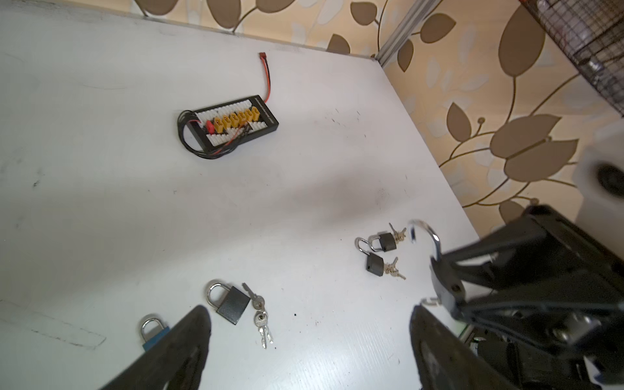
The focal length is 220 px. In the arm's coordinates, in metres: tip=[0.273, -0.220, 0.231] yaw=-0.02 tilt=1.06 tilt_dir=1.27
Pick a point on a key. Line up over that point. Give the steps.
Key: pixel (256, 299)
Going straight down, the gripper lands at: (228, 328)
Offset right in the picture ≈ 0.030 m
Offset up in the picture ≈ 0.031 m
Picture right, in the arm's axes = (cos(yaw), sin(yaw)) = (cos(-0.02), sin(-0.02)) = (1.000, -0.020)
Picture up, in the arm's axes = (-sin(yaw), cos(yaw)) = (0.020, 1.000)
Move = offset right × picture right + offset up × picture up = 0.030 × (1.000, -0.020) + 0.031 × (0.020, 1.000) = (0.031, 0.030) m
Goal = tip + move = (0.273, -0.220) + (0.031, 0.030) = (0.304, -0.190) m
Length of the move = √(0.031² + 0.030²) = 0.043 m
Lined up before moving (within 0.02 m)? 0.043 ≥ 0.02, so no
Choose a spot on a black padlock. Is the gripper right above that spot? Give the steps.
Black padlock: pixel (232, 305)
Going straight down, the gripper lands at: (228, 328)
Offset right in the picture ≈ 0.000 m
Offset up in the picture ≈ 0.023 m
Picture right, in the arm's axes = (cos(yaw), sin(yaw)) = (cos(-0.02), sin(-0.02)) = (1.000, -0.020)
Picture up, in the arm's axes = (-sin(yaw), cos(yaw)) = (0.020, 1.000)
Move = offset right × picture right + offset up × picture up = 0.000 × (1.000, -0.020) + 0.023 × (0.020, 1.000) = (0.000, 0.023) m
Goal = tip + move = (0.273, -0.220) + (0.000, 0.023) = (0.273, -0.197) m
Length of the move = √(0.000² + 0.023²) = 0.023 m
Lined up (within 0.02 m)? 0.023 ≥ 0.02, so no
